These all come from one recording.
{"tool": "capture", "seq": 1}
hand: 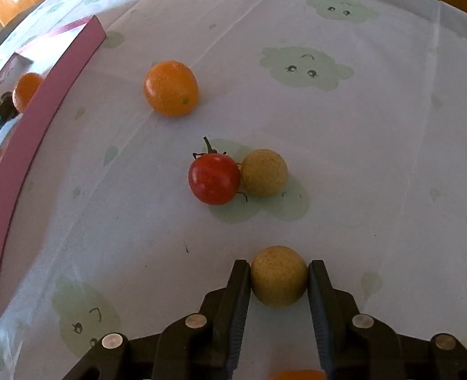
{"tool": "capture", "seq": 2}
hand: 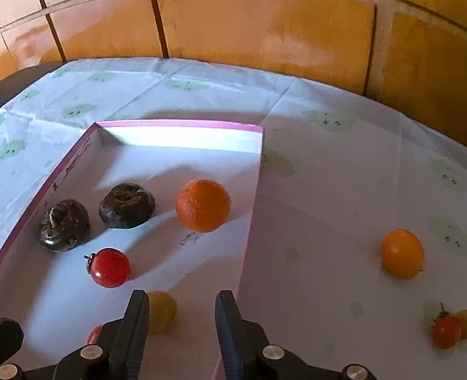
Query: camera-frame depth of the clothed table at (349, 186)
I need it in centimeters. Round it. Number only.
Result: 25
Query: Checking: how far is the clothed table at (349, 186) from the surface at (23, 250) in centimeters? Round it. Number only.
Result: 30
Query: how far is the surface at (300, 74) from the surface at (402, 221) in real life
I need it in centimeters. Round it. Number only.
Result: 29
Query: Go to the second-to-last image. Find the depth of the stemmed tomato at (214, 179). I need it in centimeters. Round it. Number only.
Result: 13
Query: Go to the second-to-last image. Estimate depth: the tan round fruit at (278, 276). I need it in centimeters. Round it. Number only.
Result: 11
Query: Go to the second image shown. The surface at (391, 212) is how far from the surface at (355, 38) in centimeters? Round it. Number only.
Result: 25
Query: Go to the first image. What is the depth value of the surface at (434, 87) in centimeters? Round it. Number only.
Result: 15
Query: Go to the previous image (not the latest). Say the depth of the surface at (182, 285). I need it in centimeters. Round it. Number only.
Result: 13
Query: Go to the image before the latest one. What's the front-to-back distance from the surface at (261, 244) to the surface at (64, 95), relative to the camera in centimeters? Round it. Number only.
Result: 8
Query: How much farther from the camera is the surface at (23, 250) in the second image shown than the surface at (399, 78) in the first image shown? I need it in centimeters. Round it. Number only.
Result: 3
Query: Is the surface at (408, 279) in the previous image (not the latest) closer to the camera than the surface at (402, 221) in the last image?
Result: yes
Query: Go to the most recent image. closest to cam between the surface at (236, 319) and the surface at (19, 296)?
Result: surface at (236, 319)
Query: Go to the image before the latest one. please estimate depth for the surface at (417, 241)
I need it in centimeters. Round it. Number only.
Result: 11
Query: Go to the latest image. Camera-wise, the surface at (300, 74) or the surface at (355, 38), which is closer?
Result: surface at (355, 38)
